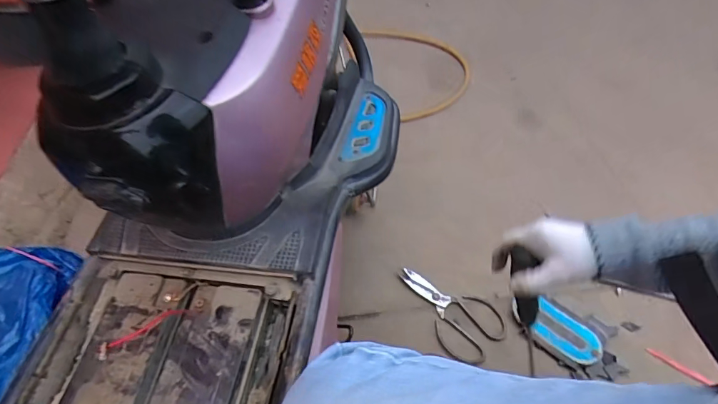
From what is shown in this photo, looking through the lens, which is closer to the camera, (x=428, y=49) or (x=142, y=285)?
(x=142, y=285)

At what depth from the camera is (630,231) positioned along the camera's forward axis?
40.6cm

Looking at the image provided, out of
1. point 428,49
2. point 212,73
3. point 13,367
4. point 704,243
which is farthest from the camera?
point 428,49

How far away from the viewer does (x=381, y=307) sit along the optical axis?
0.754m

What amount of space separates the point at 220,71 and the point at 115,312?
0.267m

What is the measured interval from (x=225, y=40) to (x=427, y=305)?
1.852ft

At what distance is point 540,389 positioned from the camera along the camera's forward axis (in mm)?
307

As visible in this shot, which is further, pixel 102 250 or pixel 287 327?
pixel 102 250

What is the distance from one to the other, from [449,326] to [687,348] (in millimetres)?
367

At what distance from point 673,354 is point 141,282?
2.544 feet

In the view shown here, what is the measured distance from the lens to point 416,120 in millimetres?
1086

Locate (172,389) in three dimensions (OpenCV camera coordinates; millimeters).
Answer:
(-164, 165, 370)

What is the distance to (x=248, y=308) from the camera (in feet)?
1.343

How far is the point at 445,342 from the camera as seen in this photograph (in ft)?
2.305

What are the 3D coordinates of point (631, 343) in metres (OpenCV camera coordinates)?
(0.445, 0.231, 0.687)

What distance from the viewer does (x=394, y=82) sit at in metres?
1.351

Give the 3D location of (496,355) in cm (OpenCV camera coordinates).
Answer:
(22.3, 24.8, 68.2)

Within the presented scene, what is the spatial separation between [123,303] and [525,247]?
0.421 m

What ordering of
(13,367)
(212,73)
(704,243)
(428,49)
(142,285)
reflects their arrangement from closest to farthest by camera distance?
(212,73) < (704,243) < (142,285) < (13,367) < (428,49)

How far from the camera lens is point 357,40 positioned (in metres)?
0.676

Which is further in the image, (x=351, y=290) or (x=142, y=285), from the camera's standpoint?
(x=351, y=290)

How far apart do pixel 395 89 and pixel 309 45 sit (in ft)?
3.378

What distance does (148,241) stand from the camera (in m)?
0.442
